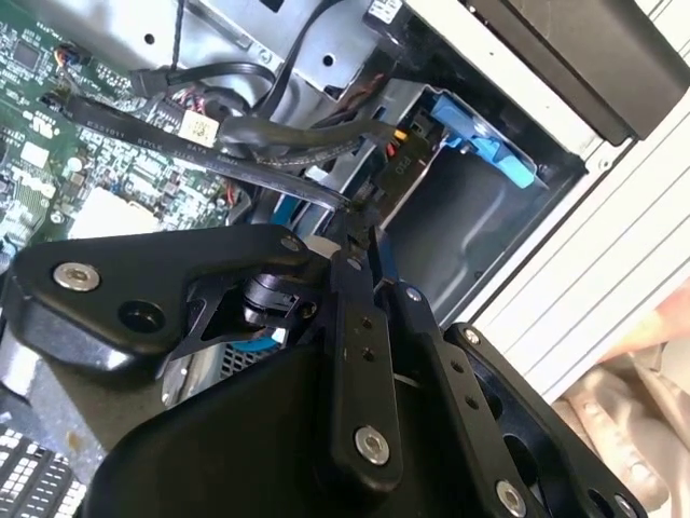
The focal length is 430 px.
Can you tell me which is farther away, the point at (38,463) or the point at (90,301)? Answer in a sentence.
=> Checking the point at (38,463) against the point at (90,301), the farther from the camera turns out to be the point at (38,463).
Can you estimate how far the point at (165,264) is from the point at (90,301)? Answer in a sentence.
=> The segment joining the point at (90,301) and the point at (165,264) has a length of 0.7 inches.
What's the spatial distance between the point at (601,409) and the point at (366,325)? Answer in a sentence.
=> The real-world distance between the point at (601,409) and the point at (366,325) is approximately 24.5 inches.
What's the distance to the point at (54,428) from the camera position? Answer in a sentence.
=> Seen from the camera, the point at (54,428) lies at a depth of 2.5 inches.
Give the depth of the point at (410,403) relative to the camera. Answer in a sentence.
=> Measured from the camera, the point at (410,403) is 3.4 inches away.
